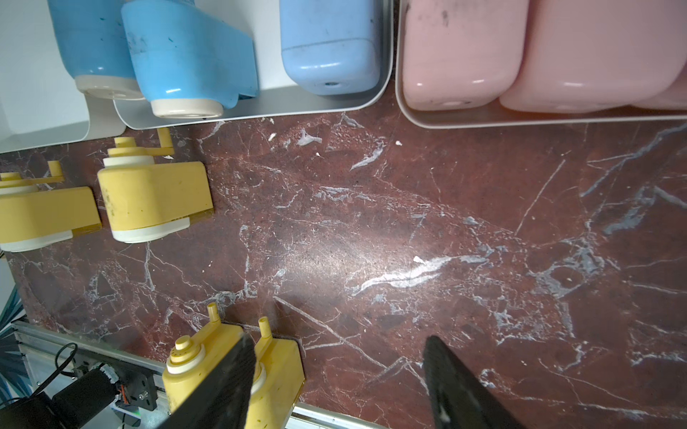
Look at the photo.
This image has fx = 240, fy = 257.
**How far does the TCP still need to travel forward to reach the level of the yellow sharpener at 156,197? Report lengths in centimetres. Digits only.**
13.8

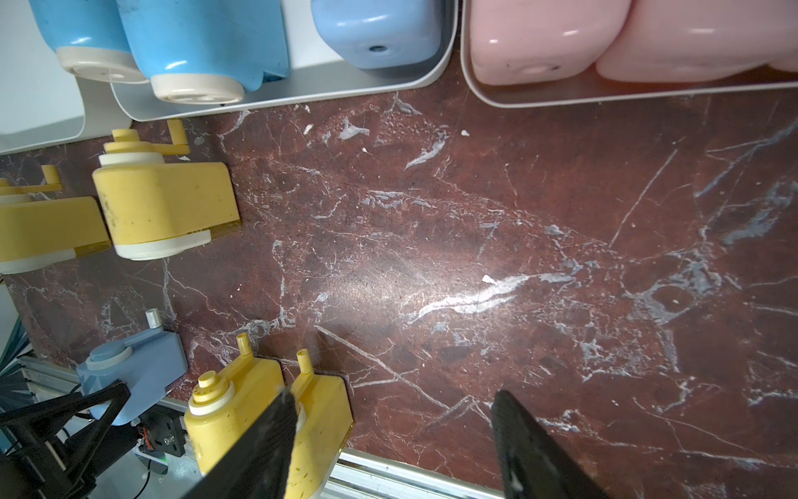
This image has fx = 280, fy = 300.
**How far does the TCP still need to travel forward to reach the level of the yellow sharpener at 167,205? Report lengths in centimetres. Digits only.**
13.5

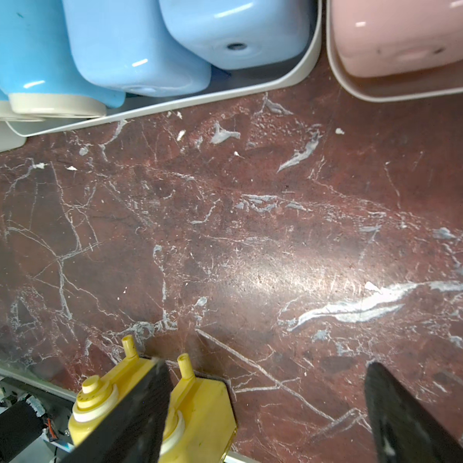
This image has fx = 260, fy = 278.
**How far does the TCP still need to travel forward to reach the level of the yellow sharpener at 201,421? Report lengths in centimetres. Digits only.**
6.8

